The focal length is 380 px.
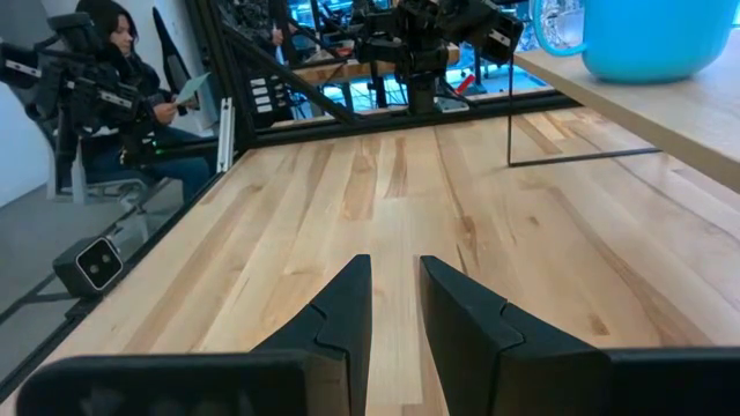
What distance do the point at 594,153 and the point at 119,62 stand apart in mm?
828

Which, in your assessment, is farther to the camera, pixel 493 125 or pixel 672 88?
pixel 493 125

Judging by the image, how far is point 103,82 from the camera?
0.66 m

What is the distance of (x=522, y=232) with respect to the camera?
0.38m

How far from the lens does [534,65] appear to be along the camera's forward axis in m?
0.37

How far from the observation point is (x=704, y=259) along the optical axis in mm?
310

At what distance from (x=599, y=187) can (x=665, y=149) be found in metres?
0.27

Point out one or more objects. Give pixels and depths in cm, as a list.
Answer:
- seated person (116, 69): 70.1 cm

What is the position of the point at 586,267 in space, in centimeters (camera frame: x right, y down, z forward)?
(19.0, 5.1, 32.3)

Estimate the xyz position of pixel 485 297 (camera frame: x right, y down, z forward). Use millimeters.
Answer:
(25, 19, 79)

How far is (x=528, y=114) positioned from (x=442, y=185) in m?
0.31

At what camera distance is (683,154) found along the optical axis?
0.18m

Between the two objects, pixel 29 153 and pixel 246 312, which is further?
pixel 29 153

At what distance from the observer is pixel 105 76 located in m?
0.66

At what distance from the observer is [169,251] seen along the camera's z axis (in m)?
0.46

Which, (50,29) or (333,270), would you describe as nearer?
(333,270)

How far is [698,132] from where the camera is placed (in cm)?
17.8

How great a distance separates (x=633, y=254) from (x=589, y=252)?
1.35 inches
